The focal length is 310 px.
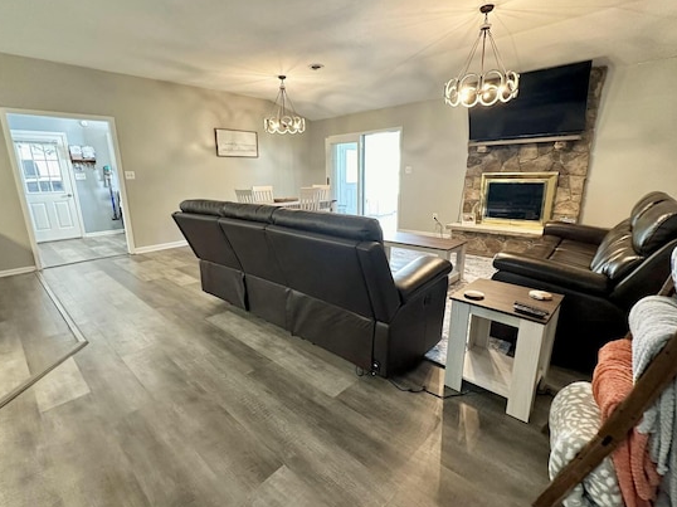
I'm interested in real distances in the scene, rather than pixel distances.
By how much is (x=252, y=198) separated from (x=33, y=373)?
370 centimetres

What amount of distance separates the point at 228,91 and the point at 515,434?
624 centimetres

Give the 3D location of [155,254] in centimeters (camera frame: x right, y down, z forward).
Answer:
(-297, 2, 492)

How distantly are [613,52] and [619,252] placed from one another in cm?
303

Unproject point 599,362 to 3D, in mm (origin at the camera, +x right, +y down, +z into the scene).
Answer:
(1067, 448, 1333)

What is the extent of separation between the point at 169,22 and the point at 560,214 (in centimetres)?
528

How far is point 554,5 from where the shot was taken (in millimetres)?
2976

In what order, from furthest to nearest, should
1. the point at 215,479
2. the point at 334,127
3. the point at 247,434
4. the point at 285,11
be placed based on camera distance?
1. the point at 334,127
2. the point at 285,11
3. the point at 247,434
4. the point at 215,479

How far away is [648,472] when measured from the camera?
944 mm

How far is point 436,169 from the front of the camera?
5523 mm

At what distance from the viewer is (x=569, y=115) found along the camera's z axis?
13.4ft

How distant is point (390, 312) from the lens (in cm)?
172

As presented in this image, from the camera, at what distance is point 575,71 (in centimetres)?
392

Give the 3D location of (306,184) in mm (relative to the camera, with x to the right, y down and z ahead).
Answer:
(-802, -1690, 7532)

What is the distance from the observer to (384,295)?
65.3 inches

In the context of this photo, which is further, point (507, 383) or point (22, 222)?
point (22, 222)

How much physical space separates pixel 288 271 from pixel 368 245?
29.7 inches

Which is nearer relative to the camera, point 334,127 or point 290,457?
point 290,457

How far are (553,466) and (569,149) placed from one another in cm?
443

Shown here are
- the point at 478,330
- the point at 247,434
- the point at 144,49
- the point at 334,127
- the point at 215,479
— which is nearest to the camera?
the point at 215,479

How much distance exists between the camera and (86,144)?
19.5ft

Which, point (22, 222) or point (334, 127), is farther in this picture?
point (334, 127)

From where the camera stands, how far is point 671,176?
3784 millimetres
